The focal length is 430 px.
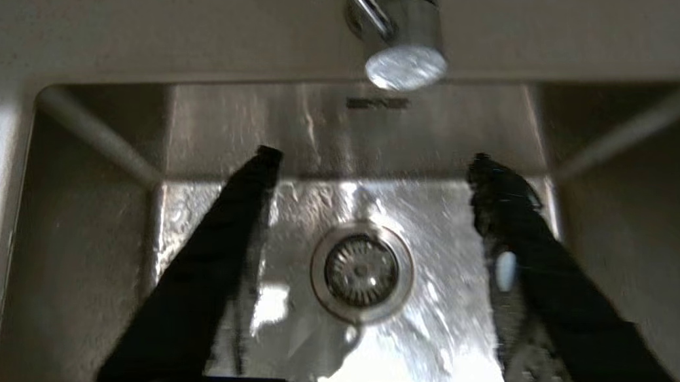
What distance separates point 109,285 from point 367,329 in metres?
0.269

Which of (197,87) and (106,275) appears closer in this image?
(197,87)

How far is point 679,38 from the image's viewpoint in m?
0.348

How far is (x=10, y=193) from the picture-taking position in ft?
0.916

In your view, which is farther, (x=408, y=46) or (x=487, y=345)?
(x=487, y=345)

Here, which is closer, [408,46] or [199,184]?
[408,46]

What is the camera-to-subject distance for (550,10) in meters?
0.347

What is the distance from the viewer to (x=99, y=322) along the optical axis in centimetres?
37.4

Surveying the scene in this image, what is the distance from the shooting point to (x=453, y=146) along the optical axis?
0.443m

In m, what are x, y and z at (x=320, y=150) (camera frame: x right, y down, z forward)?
(-0.020, -0.041, 0.440)

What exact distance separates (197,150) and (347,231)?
7.56 inches

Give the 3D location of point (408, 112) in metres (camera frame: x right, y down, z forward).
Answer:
(0.058, -0.067, 0.372)

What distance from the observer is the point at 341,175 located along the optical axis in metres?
0.507

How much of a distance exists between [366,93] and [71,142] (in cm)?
23.5

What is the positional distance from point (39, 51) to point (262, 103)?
0.164m

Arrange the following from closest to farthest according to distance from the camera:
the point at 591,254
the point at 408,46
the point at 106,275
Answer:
1. the point at 408,46
2. the point at 106,275
3. the point at 591,254

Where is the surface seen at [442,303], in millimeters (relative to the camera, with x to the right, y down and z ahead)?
(117, 129, 493)

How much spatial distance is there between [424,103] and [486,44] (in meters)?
0.063

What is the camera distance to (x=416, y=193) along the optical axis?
1.712 ft

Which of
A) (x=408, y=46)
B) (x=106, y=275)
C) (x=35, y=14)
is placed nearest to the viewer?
(x=408, y=46)

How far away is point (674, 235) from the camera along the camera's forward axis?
1.245 feet

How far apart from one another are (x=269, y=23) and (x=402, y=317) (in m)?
0.336

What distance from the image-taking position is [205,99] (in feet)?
1.101
